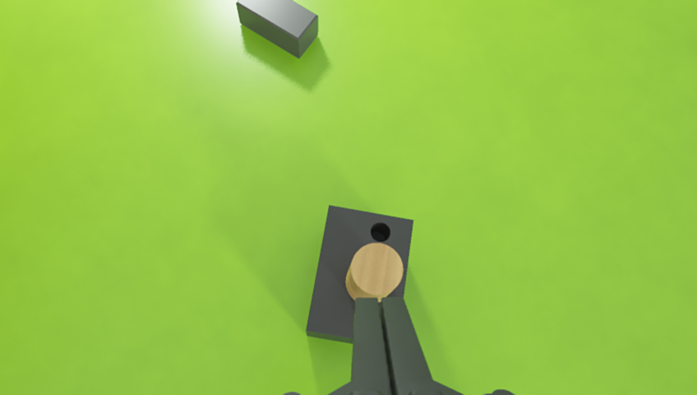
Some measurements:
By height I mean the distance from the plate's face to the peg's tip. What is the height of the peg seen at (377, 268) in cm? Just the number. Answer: 4.7
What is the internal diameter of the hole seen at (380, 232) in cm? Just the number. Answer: 1.3
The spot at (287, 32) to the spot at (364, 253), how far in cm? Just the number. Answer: 21.1
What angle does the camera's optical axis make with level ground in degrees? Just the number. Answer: 72
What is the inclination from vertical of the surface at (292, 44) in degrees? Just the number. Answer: 0
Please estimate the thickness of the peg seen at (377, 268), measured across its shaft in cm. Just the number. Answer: 2.7
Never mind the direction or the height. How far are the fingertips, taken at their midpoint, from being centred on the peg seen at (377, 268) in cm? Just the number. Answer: 4.0
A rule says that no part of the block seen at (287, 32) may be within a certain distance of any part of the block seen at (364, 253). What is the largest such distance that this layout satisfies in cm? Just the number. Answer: 14.4
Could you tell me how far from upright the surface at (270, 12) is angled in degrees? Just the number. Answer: 90
